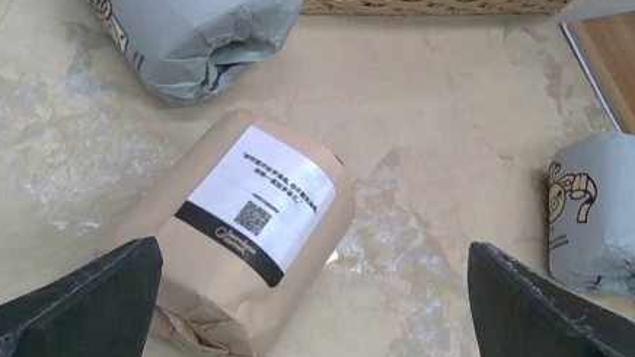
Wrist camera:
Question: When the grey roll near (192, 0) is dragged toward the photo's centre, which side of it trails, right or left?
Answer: left

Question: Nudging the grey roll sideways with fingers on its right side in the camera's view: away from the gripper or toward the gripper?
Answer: away from the gripper

